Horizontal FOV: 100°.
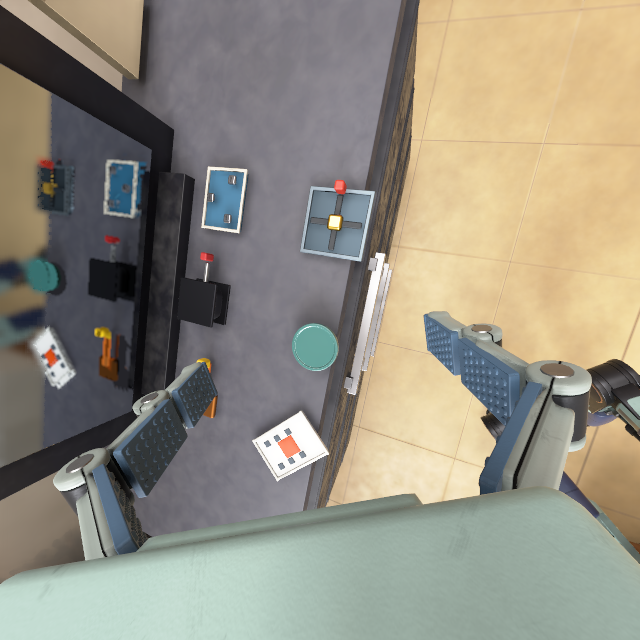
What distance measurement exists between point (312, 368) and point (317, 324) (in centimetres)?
8.6

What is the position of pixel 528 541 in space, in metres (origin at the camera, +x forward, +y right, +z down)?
(0.033, 0.026, 0.027)

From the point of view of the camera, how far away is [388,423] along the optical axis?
1300 millimetres

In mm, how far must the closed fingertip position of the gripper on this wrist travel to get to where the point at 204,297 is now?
455

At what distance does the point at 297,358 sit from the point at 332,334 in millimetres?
87

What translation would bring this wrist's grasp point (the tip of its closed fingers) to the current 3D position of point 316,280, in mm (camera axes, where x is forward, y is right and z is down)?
(360, -4, -101)

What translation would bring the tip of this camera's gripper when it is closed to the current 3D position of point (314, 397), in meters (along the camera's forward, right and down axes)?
(0.385, -0.009, 0.139)

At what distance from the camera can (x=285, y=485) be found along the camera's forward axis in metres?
0.594

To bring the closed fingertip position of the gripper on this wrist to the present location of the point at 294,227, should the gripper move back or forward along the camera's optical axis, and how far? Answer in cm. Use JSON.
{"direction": "forward", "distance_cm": 36.3}

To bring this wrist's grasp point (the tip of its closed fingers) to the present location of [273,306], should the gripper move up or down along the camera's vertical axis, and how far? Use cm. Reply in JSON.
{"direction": "up", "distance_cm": 5.1}

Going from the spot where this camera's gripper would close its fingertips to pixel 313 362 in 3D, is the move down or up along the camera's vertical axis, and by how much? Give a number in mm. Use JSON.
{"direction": "down", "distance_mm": 59}

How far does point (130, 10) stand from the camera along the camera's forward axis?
54.3cm

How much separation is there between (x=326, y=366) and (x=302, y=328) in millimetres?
85

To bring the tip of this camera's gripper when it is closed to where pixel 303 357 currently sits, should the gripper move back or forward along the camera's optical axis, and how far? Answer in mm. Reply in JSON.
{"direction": "forward", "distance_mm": 348}

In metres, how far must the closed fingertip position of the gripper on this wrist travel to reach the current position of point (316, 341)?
0.338

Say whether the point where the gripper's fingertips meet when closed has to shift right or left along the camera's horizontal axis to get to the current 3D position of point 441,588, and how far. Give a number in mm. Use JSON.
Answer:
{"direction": "right", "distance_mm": 17}

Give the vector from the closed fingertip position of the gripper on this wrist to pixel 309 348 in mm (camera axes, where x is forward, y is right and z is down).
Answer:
(343, -17, 32)

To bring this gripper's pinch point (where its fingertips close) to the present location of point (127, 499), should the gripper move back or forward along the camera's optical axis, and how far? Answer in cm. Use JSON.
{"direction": "back", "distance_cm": 7.3}

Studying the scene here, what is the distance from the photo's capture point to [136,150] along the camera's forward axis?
0.515 m

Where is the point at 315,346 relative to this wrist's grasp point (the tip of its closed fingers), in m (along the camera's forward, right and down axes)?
(0.339, -0.006, 0.028)
